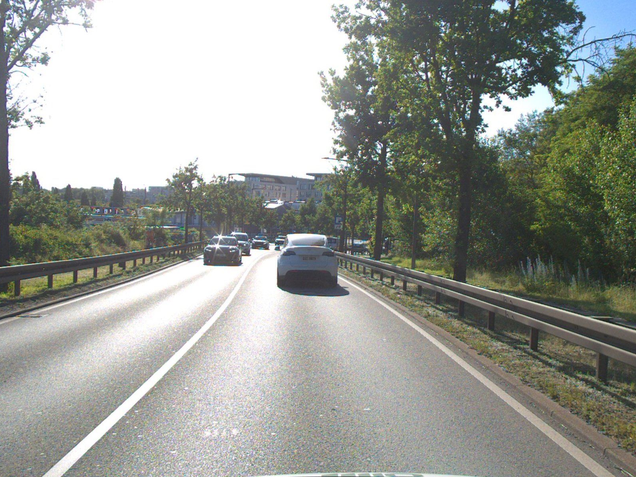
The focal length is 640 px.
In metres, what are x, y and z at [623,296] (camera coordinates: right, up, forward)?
(8.00, -1.45, 16.56)

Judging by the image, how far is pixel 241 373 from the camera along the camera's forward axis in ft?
23.7

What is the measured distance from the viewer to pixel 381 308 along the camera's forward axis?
1382 centimetres

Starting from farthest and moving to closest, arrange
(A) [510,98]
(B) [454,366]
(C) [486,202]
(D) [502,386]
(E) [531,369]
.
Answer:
(C) [486,202] → (A) [510,98] → (B) [454,366] → (E) [531,369] → (D) [502,386]

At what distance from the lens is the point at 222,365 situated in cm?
779

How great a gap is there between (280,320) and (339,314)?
1400mm

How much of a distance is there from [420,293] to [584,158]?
12.3 meters

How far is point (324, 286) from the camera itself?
2029 cm

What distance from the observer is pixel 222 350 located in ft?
28.5

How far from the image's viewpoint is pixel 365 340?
961 centimetres

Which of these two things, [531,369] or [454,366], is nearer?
[531,369]

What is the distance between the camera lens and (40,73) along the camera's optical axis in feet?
56.2

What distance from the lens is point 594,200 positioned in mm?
25222

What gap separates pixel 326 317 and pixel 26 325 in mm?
5303

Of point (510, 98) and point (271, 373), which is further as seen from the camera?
point (510, 98)

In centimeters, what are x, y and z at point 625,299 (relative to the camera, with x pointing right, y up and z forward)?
(781, -146, 1607)

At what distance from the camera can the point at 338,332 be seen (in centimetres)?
1039

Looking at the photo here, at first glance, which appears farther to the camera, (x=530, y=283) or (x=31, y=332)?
(x=530, y=283)

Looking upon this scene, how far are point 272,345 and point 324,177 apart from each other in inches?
1174

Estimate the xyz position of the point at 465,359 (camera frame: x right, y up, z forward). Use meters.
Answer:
(1.88, -1.47, 8.14)

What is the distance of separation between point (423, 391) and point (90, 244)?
100ft

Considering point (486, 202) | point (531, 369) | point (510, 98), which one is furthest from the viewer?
point (486, 202)

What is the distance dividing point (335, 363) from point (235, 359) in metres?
1.29
